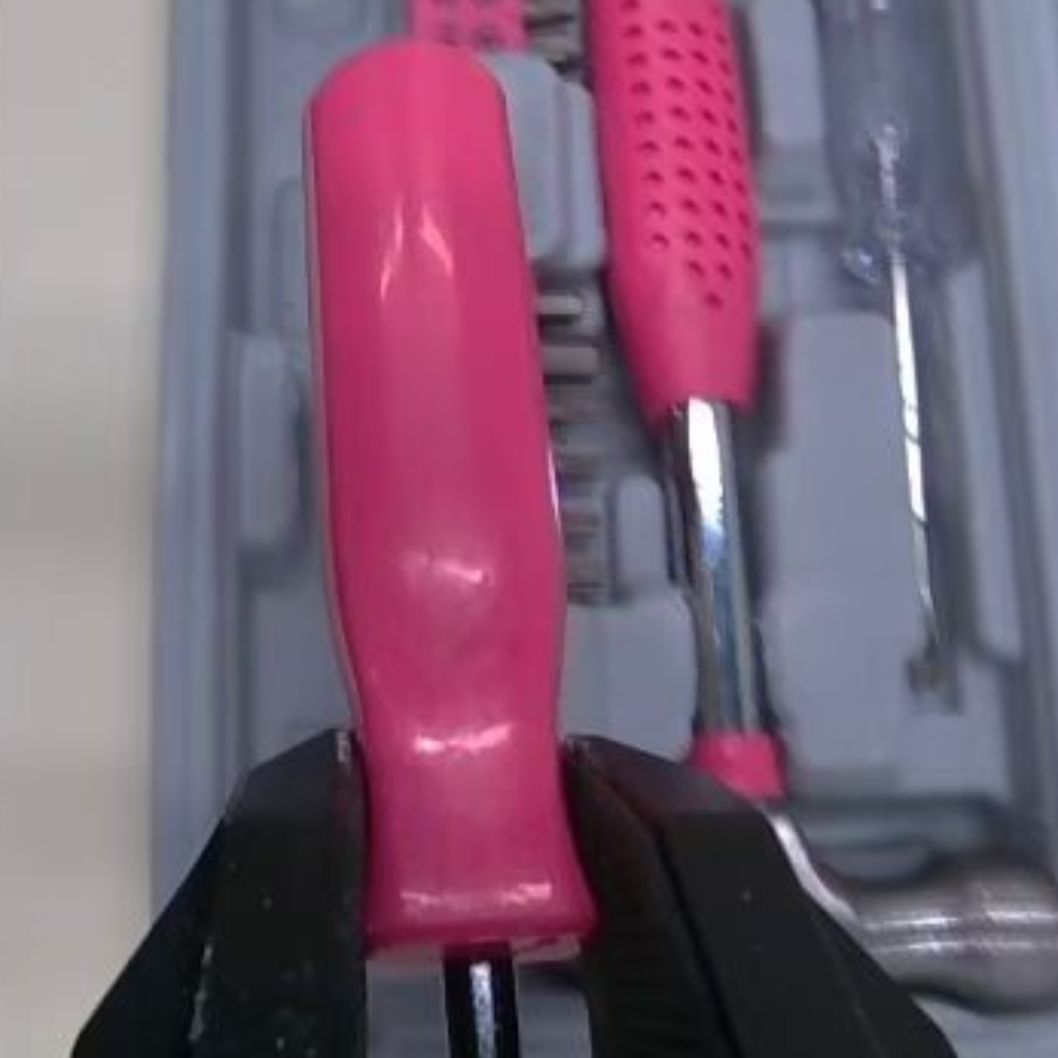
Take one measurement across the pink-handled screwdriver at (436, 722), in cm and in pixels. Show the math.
True size ~ 1.6 cm
Opposite edges: (358, 730), (556, 711)
Size in the image = sqrt((556 - 358)**2 + (730 - 711)**2) = 199 px
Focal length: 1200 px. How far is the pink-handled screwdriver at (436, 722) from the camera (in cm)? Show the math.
Depth = focal length * true size / size in the image = 1200 * 1.6 / 199 = 9.6 cm
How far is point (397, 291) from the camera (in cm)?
10.2
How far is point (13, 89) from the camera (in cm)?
18.1
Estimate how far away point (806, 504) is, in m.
0.16
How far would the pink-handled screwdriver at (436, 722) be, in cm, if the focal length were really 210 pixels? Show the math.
Depth = focal length * true size / size in the image = 210 * 1.6 / 199 = 1.7 cm
